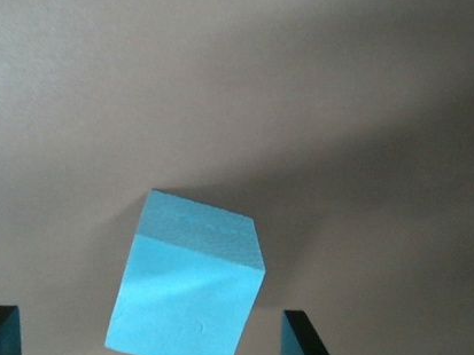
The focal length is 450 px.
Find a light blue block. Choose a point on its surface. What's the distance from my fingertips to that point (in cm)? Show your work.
Where the fingertips would meet: pixel (151, 333), depth: about 16.4 cm
Light blue block: pixel (194, 271), depth: about 19.3 cm
Ahead = object depth - fingertip depth = 19.3 - 16.4 = 2.9 cm
Right of the fingertips: about 1.7 cm
Down from the fingertips: about -1.6 cm
Total distance = sqrt(ahead^2 + right^2 + down^2) = sqrt(2.9^2 + 1.7^2 + (-1.6)^2) = 3.7 cm
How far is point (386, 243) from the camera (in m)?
0.249
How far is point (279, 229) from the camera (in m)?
0.250
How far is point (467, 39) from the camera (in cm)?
21.7
